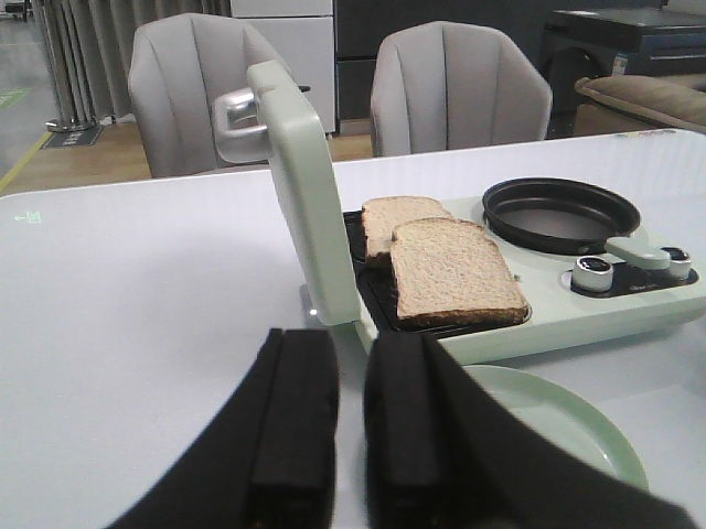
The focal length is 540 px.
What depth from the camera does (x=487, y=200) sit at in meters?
0.620

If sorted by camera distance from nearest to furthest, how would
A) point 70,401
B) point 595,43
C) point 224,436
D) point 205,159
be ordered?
point 224,436 < point 70,401 < point 205,159 < point 595,43

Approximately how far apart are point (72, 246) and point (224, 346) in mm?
315

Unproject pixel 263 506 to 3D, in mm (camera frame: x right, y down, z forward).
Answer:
(-12, 35, 72)

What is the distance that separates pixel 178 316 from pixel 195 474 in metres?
0.521

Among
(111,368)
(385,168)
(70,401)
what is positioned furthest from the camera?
(385,168)

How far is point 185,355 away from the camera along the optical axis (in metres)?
0.509

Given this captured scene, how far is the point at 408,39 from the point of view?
4.638 ft

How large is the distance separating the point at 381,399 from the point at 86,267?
0.648 m

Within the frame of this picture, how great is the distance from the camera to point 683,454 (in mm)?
404

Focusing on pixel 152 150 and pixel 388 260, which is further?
pixel 152 150

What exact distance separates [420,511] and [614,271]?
19.46 inches

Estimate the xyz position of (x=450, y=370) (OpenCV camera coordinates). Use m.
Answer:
(0.017, 0.023, 0.095)

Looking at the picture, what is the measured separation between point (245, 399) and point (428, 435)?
2.9 cm

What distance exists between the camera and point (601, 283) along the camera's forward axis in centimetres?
48.3

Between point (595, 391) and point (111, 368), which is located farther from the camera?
point (111, 368)

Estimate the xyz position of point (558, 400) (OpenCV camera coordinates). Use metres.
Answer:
(0.162, 0.127, 0.432)

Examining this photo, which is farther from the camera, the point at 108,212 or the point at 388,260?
the point at 108,212

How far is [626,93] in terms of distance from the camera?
5.775ft

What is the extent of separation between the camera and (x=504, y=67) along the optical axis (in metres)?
1.430

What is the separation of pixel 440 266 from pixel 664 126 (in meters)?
1.446

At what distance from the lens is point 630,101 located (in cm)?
172.3

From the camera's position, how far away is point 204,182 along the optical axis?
0.891 meters
